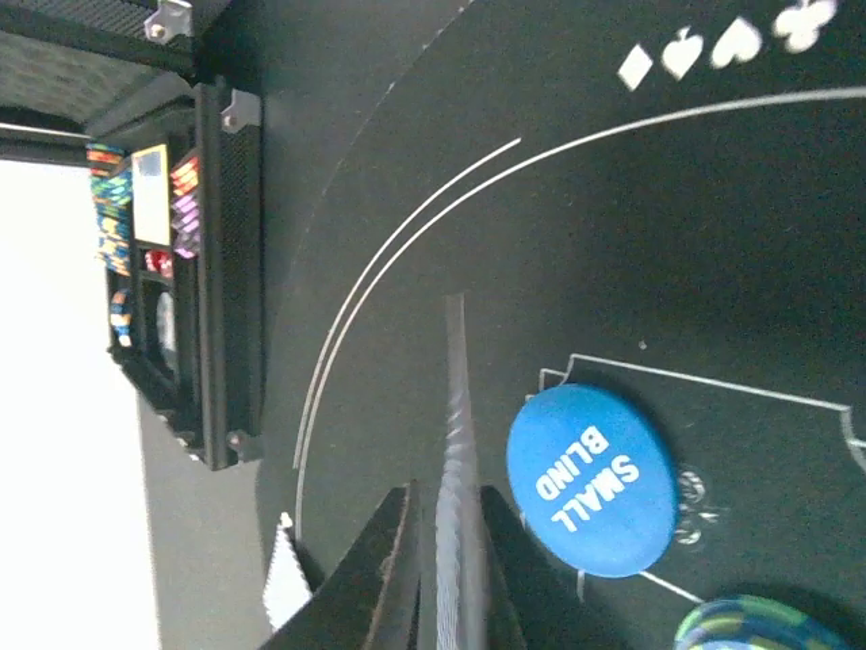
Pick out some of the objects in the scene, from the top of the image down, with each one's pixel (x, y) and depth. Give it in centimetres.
- black case: [77, 72], 28.3 cm
- blue small blind button: [589, 474], 13.1 cm
- white playing card: [287, 589], 28.5 cm

